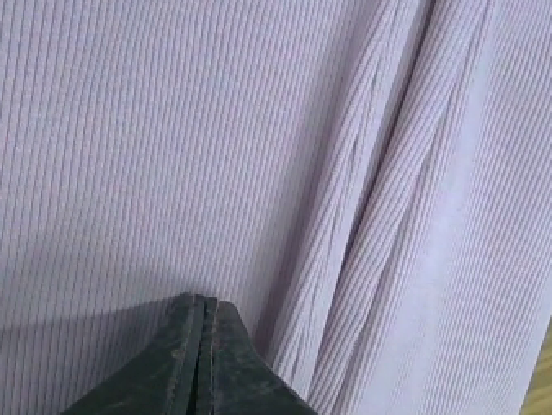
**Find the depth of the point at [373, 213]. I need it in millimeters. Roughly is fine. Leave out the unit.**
164

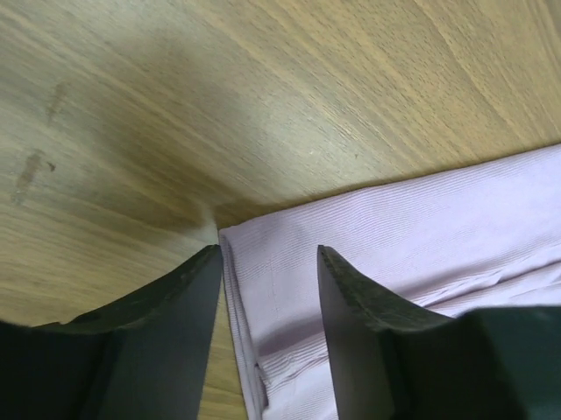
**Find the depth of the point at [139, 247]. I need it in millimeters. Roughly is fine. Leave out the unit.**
157

